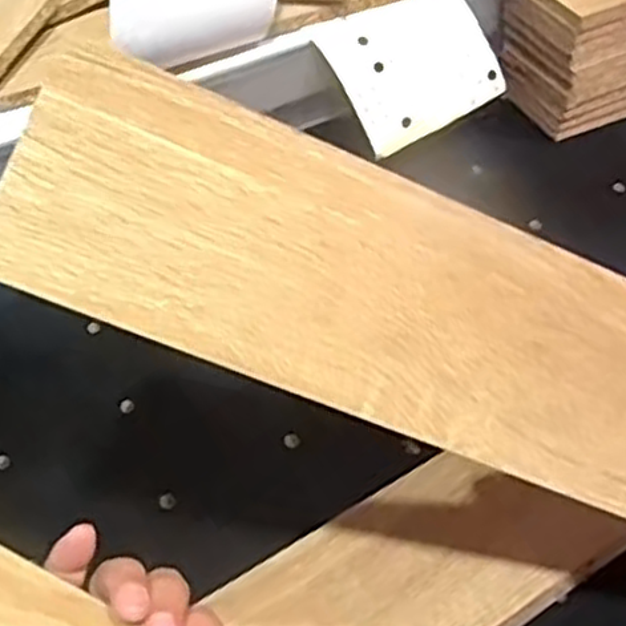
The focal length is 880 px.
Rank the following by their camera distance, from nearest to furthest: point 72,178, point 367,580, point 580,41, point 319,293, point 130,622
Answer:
point 72,178 → point 319,293 → point 130,622 → point 367,580 → point 580,41

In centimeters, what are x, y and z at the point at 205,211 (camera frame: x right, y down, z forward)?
(-3.9, -3.7, 31.9)

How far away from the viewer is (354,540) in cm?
50.2

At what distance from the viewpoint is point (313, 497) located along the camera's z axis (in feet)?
1.78

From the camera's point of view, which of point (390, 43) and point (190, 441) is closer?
point (190, 441)

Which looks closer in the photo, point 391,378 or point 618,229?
point 391,378

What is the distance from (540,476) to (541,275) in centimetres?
8.2

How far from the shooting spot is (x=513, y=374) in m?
0.36

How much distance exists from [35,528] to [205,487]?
10.1cm

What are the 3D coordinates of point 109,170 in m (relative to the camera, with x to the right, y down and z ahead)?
(-0.072, -0.050, 0.308)

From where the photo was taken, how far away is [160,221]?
316 mm

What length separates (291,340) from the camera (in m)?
0.34

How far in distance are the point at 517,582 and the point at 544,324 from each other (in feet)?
0.60

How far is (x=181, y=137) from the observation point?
1.024 feet

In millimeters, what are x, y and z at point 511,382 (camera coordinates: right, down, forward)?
(78, 26, 361)

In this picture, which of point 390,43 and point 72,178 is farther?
point 390,43

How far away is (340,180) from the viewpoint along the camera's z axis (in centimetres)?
32.9

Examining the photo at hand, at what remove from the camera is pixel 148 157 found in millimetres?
310

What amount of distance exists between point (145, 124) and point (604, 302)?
0.644 feet

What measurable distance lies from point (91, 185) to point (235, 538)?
284mm

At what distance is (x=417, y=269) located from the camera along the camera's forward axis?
1.127 ft

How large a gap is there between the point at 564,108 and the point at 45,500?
494 millimetres

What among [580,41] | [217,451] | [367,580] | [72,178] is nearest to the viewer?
[72,178]
